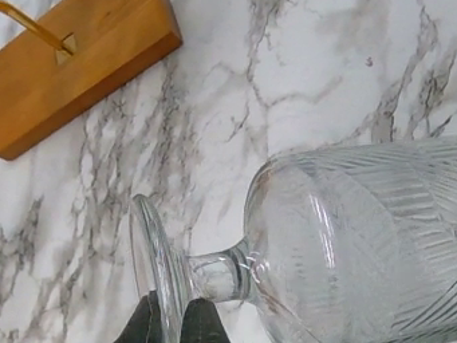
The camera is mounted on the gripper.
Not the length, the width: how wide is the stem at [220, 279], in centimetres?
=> 1.7 cm.
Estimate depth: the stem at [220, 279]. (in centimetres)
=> 14.9 cm.
